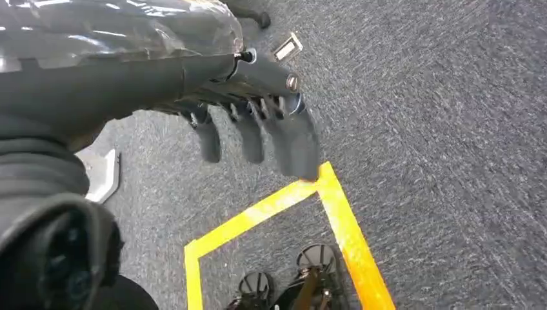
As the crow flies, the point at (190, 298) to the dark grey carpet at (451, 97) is 72.0 cm.
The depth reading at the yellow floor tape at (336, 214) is 52.8 cm.
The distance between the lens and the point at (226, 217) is 69.5 cm.
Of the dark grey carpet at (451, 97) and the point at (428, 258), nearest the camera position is the point at (428, 258).
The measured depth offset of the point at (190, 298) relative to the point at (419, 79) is 15.6 cm.
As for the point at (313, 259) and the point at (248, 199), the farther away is the point at (248, 199).
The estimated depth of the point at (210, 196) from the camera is 75.5 cm.
